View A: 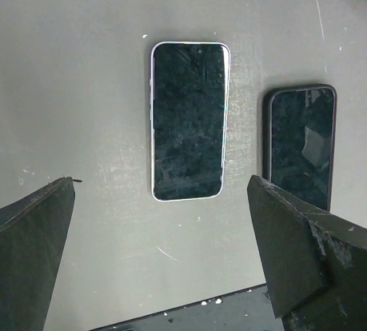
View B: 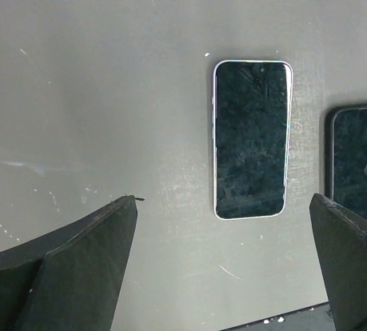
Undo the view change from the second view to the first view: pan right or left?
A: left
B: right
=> A
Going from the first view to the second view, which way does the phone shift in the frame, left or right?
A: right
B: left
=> A
